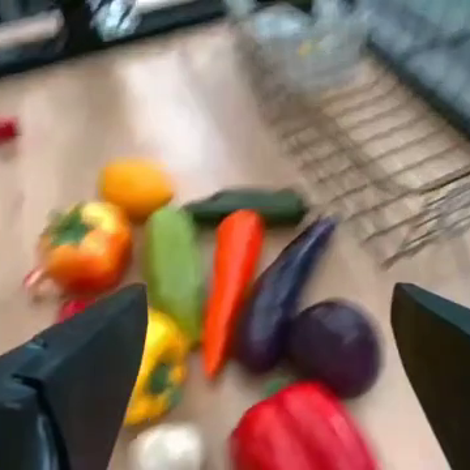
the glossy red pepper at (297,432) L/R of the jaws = right
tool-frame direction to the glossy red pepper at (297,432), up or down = down
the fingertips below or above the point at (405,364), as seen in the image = above
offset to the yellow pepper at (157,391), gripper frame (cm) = left 6.3, down 14.7, forward 14.0
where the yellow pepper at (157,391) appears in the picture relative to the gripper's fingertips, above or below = below
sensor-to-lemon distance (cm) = 42.8
